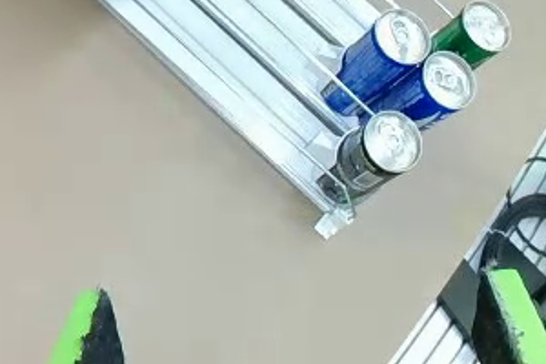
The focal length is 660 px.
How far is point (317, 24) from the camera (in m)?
0.679
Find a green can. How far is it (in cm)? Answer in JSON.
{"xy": [475, 33], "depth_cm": 55.9}
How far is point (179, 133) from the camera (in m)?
0.607
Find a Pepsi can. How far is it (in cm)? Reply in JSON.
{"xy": [395, 42], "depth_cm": 53.5}
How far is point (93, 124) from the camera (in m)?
0.589
